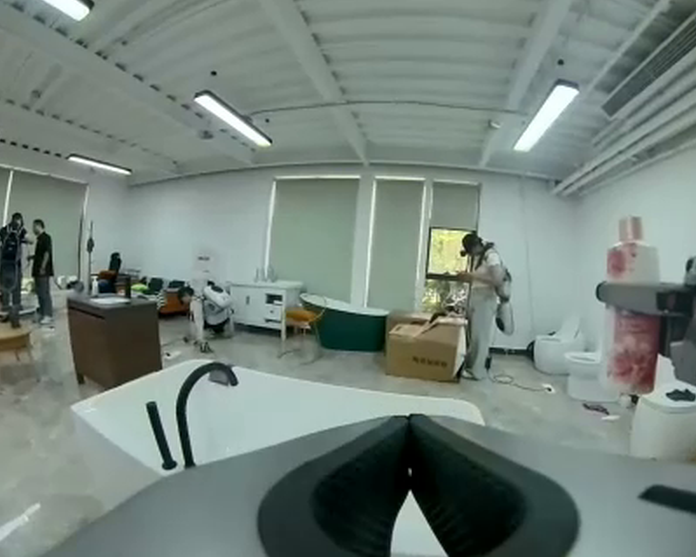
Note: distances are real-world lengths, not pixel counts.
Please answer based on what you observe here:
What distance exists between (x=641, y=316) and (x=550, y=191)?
13.136ft

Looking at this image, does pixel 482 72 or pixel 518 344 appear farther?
pixel 518 344

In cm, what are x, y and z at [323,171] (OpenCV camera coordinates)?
(-39.9, -159.1, 389.7)

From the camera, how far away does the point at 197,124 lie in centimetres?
280.8

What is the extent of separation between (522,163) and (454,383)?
2952mm

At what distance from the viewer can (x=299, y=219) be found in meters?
4.027

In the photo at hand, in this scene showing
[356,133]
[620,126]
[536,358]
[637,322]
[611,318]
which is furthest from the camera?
[356,133]

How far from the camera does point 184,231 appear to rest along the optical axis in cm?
448.4

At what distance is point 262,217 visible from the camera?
13.478 ft

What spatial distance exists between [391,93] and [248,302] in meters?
3.078

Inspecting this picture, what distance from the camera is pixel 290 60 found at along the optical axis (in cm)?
189.8

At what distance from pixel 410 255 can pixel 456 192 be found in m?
1.142

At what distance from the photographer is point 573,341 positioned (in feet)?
7.212

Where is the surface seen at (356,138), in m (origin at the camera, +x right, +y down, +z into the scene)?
(0.054, -1.690, 3.034)

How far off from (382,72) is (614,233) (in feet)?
9.660

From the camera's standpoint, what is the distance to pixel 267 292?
3612 millimetres

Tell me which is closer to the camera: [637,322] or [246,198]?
[637,322]

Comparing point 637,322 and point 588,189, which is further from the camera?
point 588,189

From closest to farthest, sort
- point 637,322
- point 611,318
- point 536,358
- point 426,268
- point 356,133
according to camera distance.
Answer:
point 637,322 → point 611,318 → point 536,358 → point 356,133 → point 426,268

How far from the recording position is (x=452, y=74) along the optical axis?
1771 millimetres

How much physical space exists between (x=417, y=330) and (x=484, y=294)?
77.3 cm

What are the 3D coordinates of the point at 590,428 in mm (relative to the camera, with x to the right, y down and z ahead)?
(1731, 1124, 1234)

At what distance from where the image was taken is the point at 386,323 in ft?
10.144
